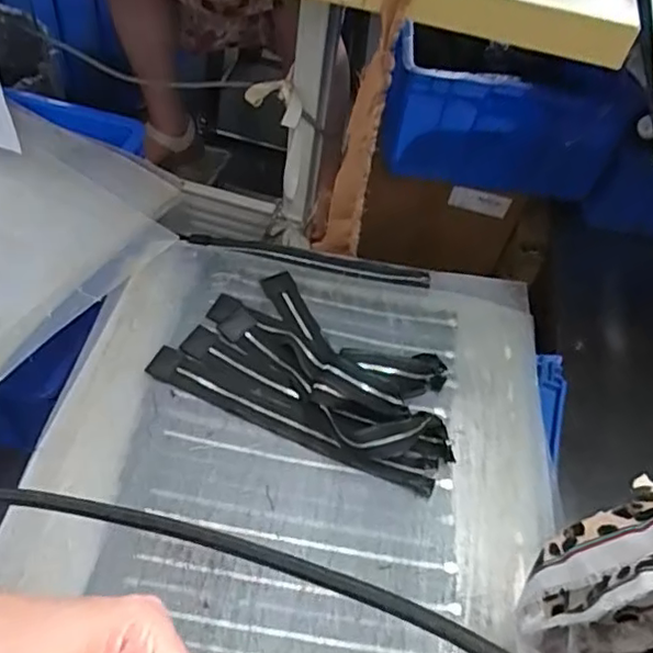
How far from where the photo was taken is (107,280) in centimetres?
70.9

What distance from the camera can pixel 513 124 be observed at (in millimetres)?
991

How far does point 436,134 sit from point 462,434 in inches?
21.90

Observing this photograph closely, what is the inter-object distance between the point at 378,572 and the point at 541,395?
26.8 cm

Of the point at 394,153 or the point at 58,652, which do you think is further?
the point at 394,153

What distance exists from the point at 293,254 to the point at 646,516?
0.52 metres

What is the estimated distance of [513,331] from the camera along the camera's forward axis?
0.72 m

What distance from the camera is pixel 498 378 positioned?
0.68 m

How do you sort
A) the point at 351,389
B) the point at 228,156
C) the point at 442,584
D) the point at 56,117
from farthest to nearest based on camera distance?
the point at 228,156
the point at 56,117
the point at 351,389
the point at 442,584

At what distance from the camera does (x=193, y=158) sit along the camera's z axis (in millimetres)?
1293

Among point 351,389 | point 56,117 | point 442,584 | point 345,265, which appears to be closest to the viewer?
point 442,584

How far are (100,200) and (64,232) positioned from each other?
0.210ft

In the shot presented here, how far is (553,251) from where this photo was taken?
111.4cm

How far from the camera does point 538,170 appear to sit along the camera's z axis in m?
1.05

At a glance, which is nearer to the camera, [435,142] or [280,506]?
[280,506]

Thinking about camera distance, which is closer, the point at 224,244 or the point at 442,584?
the point at 442,584

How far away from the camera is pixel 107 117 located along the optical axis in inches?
35.54

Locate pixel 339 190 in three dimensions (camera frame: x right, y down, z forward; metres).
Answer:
(0.014, -0.150, 0.695)

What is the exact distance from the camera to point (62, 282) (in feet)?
2.34

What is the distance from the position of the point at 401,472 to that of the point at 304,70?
1.588 feet

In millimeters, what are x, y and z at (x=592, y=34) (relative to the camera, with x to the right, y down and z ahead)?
(222, -244, 528)

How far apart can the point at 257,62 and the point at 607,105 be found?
80.6 cm

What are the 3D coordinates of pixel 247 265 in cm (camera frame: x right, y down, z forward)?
(-9.2, -7.2, 73.8)
